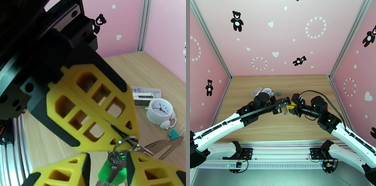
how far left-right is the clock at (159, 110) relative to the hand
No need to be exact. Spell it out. right by seven inches
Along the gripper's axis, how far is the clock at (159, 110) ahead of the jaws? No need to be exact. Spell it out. thirteen inches
